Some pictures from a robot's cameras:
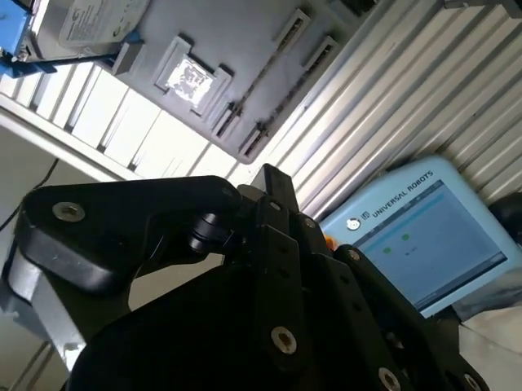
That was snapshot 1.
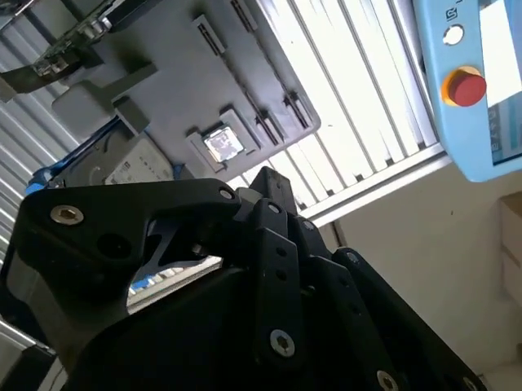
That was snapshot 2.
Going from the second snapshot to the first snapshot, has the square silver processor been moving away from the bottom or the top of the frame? the bottom
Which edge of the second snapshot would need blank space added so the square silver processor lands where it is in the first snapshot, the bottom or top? bottom
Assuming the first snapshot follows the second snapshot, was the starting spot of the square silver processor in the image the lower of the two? yes
